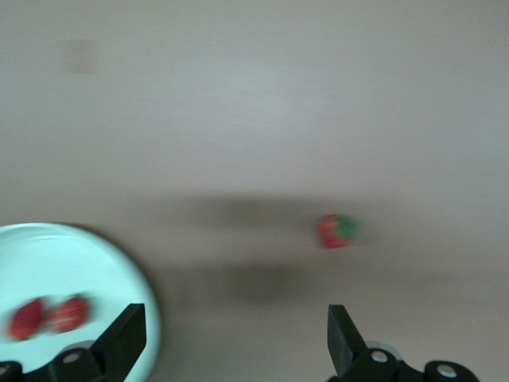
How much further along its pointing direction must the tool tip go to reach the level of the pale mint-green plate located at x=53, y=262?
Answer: about 13.0cm
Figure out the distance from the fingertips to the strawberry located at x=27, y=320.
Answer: about 23.6cm
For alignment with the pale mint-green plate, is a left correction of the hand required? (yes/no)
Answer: yes
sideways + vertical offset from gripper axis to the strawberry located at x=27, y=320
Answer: left: 19.9cm / down: 6.2cm
